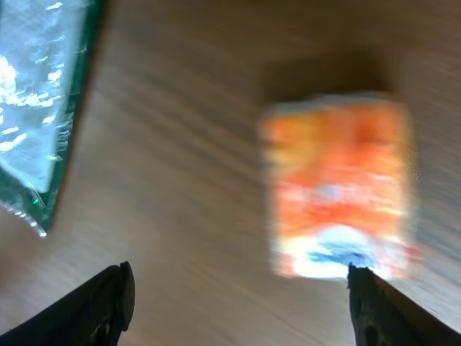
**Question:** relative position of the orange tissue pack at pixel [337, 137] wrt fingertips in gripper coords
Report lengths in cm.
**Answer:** Move the gripper 3.9 cm to the right, 3.3 cm up and 4.1 cm forward.

